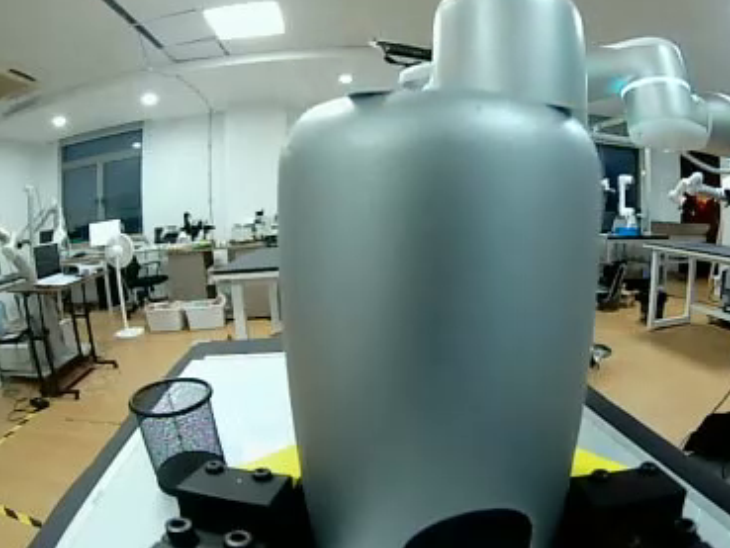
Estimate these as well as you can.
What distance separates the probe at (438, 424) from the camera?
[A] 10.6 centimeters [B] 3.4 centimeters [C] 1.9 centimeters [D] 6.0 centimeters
[D] 6.0 centimeters

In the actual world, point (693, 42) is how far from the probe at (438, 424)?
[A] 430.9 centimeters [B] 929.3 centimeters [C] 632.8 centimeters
[A] 430.9 centimeters

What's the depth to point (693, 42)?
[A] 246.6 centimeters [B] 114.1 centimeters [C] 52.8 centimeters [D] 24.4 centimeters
[A] 246.6 centimeters

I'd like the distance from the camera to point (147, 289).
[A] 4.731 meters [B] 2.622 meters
[A] 4.731 meters

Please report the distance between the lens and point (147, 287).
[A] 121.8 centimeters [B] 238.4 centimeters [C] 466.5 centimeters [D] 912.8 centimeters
[C] 466.5 centimeters

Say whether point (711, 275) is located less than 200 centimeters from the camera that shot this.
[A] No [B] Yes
[A] No

